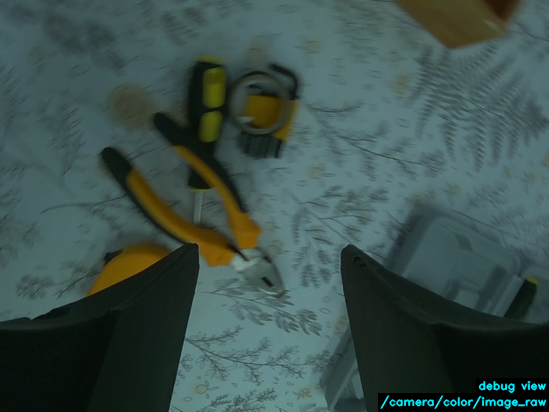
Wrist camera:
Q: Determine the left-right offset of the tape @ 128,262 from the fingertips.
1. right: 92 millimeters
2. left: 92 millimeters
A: 2
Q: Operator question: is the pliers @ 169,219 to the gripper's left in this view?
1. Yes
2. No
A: 1
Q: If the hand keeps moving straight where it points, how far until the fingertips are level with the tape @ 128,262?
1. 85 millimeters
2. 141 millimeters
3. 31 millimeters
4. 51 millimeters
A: 3
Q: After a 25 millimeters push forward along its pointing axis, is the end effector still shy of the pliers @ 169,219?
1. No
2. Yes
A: 2
